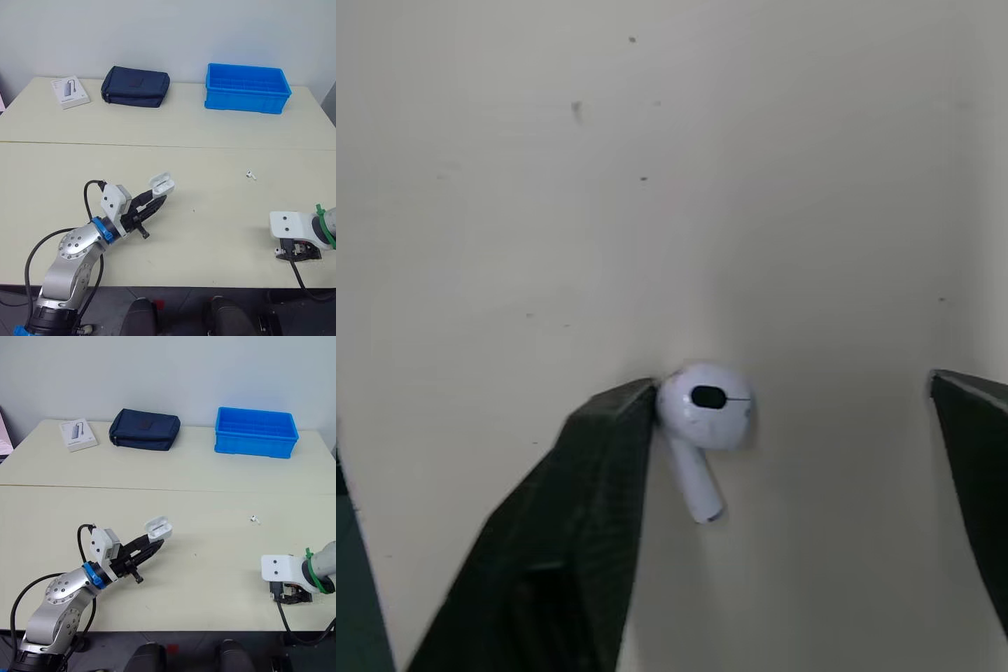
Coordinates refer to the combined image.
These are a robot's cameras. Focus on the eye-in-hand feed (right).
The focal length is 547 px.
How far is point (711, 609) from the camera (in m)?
0.109
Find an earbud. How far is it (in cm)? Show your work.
Location: (704, 408)
Edge pixels: (681, 486), (717, 364)
Size in pixels = √((717 − 681)² + (486 − 364)²) = 127 px
Actual size ≈ 2.4 cm
Distance = focal length × actual size / size in pixels = 547 × 2.4 / 127 = 10.3 cm
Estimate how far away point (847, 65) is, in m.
0.095
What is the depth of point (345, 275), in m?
0.093
